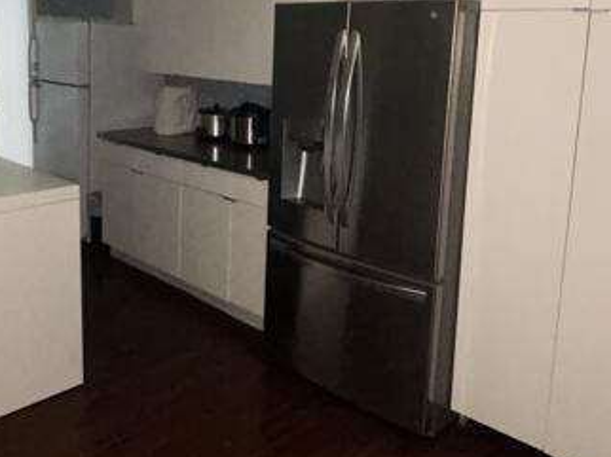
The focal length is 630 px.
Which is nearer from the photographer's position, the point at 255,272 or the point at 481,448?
the point at 481,448

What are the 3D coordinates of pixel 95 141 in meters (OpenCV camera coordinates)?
(-1.47, -0.61, 4.26)

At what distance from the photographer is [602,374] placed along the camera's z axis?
2268mm

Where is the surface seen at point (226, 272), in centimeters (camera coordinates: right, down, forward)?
(-43, 22, 341)

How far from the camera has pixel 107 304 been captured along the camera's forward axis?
11.9 feet

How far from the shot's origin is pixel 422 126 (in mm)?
2345

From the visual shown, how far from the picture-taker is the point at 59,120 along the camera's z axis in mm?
4461

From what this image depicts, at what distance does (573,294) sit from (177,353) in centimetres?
183

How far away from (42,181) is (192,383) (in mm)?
1122

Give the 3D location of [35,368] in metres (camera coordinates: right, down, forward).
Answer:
(-1.12, 0.57, 2.62)

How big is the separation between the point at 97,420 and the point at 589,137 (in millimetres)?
2129

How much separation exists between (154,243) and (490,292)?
211cm

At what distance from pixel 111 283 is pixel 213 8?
181 cm

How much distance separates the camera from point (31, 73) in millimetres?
4555

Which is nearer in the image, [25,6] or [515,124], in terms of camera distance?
[515,124]

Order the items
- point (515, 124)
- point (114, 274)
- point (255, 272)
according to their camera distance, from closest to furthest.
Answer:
1. point (515, 124)
2. point (255, 272)
3. point (114, 274)

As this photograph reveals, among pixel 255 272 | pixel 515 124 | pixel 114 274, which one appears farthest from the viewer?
pixel 114 274

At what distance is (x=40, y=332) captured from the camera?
260cm

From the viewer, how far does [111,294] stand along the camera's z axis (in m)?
3.76

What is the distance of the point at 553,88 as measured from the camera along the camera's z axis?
2.16 meters

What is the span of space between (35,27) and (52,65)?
397 mm

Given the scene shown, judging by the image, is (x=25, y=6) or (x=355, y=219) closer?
(x=355, y=219)

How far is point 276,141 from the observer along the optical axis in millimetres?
2902
